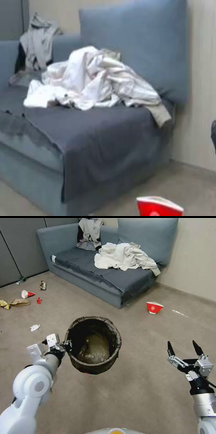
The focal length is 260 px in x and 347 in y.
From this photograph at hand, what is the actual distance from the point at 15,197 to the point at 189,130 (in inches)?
35.27

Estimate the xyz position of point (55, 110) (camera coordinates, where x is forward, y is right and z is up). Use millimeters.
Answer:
(1098, -231, -9)

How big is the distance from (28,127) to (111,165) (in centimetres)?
33.6

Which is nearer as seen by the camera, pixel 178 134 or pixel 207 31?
pixel 207 31

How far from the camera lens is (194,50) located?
4.284 ft

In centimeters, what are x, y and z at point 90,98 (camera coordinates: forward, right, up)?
(119.3, -8.5, 2.9)

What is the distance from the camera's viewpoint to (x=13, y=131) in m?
1.032

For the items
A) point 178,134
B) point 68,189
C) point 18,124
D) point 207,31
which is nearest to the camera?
point 68,189

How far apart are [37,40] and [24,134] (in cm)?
96.2

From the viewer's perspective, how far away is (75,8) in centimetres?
181.4

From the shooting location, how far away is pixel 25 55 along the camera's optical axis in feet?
6.359

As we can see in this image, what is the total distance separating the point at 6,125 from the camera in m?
1.078

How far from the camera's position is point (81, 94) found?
3.954 feet

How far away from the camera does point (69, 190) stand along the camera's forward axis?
0.833 meters

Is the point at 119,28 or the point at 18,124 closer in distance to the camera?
the point at 18,124

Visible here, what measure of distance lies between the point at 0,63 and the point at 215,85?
1.433 metres

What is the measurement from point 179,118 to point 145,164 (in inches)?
13.24

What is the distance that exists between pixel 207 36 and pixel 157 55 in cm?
23.6

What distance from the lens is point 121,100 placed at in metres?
1.202

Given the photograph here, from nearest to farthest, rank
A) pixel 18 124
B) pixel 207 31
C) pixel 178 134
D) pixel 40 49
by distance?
pixel 18 124 < pixel 207 31 < pixel 178 134 < pixel 40 49

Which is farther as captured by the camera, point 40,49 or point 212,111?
point 40,49

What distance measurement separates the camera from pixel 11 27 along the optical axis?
208.4cm

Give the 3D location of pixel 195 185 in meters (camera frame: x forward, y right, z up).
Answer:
(1.194, 0.396, -0.267)
